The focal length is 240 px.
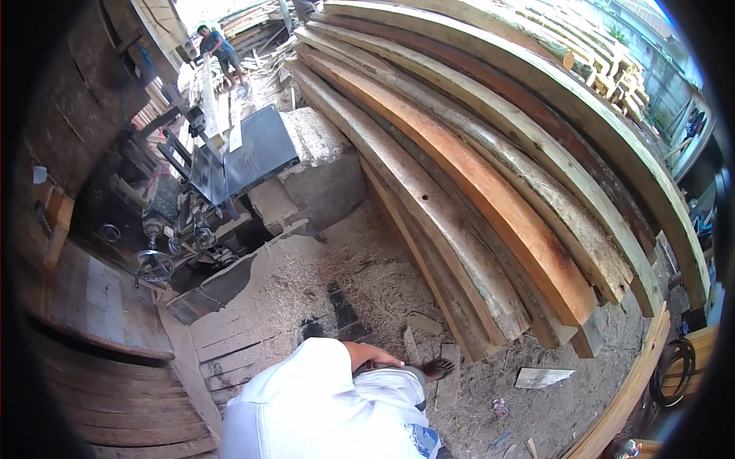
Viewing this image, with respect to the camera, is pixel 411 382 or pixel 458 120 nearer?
pixel 411 382

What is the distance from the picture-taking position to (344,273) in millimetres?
1568

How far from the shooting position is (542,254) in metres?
0.56

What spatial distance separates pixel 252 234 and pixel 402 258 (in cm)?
103.5

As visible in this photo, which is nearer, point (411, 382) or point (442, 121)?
point (411, 382)

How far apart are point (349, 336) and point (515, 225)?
1168mm

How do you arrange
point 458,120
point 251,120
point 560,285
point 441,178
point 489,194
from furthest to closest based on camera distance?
point 251,120, point 441,178, point 458,120, point 489,194, point 560,285

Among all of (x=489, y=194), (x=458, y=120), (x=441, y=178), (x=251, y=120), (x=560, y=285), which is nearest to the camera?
(x=560, y=285)

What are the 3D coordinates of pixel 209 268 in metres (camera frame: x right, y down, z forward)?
(-1.380, 0.329, 1.645)

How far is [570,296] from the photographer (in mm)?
481

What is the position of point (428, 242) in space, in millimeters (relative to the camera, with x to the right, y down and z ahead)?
(220, 49, 897)

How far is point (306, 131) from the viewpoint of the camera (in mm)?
1229

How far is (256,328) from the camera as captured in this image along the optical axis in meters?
1.44

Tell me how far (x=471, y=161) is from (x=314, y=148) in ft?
2.60

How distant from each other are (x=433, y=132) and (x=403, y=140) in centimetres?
21.6

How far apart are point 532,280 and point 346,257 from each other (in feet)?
3.99

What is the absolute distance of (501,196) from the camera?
66.0cm

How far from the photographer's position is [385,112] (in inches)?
38.59

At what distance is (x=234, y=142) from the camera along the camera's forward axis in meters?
1.14

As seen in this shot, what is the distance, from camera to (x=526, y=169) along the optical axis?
0.61 m

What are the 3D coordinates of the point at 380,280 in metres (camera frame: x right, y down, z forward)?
(0.054, 0.340, 1.541)

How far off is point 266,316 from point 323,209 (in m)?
0.86

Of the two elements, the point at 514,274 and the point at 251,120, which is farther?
the point at 251,120
